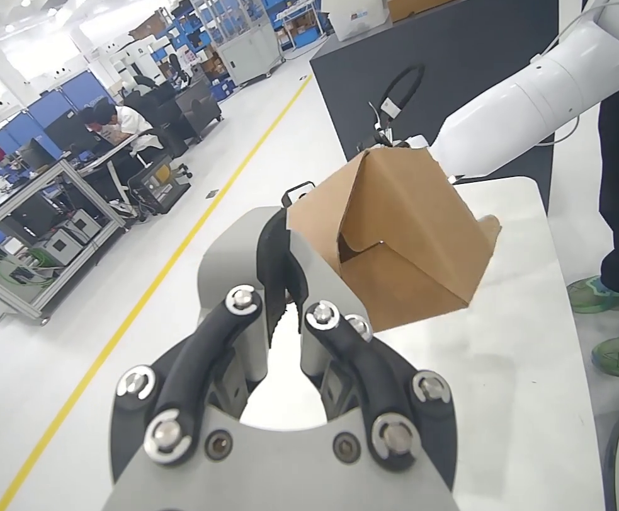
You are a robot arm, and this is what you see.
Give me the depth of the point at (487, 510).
Approximately 0.317 m.

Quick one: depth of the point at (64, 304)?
Approximately 2.421 m.

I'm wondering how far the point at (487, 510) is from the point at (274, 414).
Approximately 0.286 m.

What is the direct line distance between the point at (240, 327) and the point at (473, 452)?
Approximately 0.396 m.

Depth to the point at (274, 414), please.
Approximately 0.475 m.

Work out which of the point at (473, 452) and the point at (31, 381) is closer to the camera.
The point at (473, 452).

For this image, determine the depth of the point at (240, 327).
Approximately 0.082 m.

